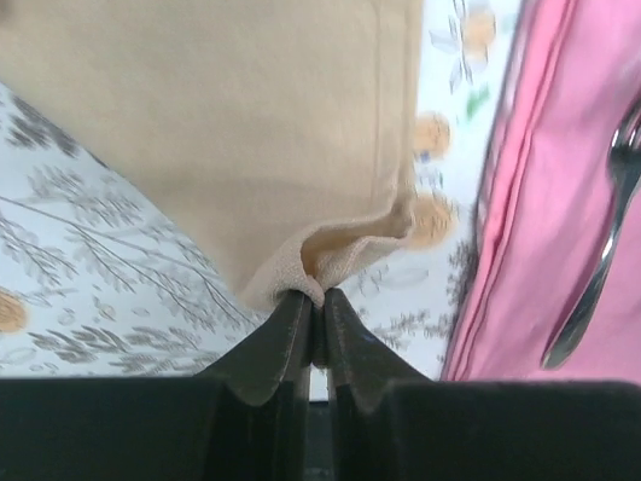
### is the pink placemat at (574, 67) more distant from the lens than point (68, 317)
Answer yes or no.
no

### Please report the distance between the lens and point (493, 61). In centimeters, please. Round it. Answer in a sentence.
The distance between the lens and point (493, 61) is 18 centimeters.

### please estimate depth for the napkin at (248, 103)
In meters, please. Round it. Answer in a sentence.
The camera sees the napkin at (248, 103) at a depth of 0.19 meters.

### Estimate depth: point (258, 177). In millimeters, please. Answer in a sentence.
From the lens, point (258, 177) is about 200 millimeters away.

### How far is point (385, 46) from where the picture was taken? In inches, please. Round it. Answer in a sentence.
The z-distance from the camera to point (385, 46) is 7 inches.

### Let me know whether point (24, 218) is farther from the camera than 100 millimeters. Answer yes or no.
yes

